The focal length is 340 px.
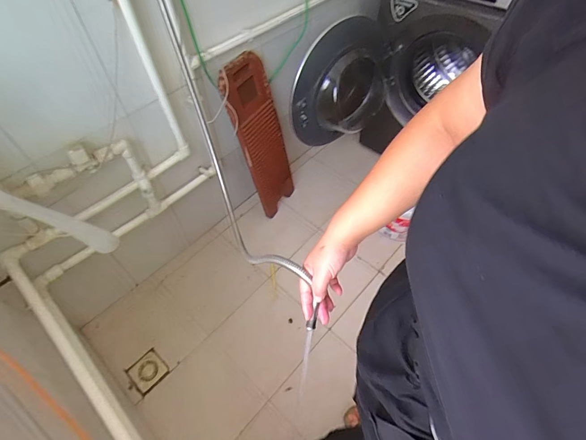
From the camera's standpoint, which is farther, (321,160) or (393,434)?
(321,160)

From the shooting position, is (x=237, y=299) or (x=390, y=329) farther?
(x=237, y=299)

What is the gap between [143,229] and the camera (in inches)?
48.93

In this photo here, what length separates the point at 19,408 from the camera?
44.0 cm

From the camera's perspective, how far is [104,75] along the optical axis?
852mm

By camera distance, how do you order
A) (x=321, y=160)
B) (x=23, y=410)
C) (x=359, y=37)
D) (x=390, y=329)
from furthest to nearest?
(x=321, y=160) > (x=359, y=37) > (x=23, y=410) > (x=390, y=329)

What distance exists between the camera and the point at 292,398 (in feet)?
3.52

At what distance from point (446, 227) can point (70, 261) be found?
1110 mm

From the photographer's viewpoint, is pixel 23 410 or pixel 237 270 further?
pixel 237 270

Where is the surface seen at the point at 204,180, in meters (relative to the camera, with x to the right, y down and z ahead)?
(-0.318, -0.142, 1.216)

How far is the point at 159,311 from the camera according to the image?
1264mm

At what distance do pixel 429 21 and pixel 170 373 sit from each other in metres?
1.47

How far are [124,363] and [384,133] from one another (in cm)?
151.5

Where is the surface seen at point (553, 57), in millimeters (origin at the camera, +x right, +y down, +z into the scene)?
(145, -91, 187)

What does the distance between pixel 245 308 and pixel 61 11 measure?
3.263ft

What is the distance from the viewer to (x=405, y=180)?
1.368 feet

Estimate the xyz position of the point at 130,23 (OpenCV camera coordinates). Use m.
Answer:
(-0.374, -0.453, 0.778)

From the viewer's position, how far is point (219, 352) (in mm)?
1133

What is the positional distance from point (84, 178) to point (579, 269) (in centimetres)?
99.0

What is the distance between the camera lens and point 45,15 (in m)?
0.72

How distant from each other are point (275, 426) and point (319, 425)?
0.438 ft

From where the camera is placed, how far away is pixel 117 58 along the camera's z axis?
2.729 feet

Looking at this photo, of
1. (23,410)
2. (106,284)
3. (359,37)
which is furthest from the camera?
(106,284)
